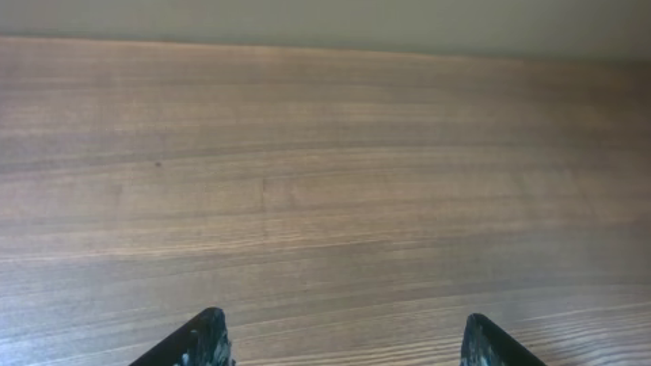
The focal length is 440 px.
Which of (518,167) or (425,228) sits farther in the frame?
(518,167)

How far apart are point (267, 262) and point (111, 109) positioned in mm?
306

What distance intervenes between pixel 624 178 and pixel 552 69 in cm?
27.4

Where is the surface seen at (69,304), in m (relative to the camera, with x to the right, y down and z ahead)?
(-0.246, 0.117, 0.439)

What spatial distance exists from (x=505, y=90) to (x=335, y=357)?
567mm

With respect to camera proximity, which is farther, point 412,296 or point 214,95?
point 214,95

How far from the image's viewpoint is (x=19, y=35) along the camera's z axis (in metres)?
0.66

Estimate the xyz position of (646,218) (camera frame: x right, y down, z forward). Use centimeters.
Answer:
(48.3, 5.4, 63.0)

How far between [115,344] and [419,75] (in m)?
0.60

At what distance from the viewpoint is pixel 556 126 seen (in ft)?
2.40

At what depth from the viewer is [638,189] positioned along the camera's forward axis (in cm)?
66.7

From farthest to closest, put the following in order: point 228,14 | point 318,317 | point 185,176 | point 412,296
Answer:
1. point 228,14
2. point 185,176
3. point 412,296
4. point 318,317

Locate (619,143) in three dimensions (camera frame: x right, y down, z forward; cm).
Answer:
(51.3, -7.0, 73.3)

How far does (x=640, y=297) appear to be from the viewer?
54.2 cm

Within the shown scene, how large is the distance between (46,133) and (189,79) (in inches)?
7.75

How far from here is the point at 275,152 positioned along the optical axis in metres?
0.60

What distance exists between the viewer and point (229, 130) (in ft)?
2.00

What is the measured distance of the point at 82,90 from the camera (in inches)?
24.14

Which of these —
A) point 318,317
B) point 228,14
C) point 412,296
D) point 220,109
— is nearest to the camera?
point 318,317

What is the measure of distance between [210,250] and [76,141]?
0.754 feet

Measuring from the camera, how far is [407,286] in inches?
19.84

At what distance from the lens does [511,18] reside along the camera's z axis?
785 mm
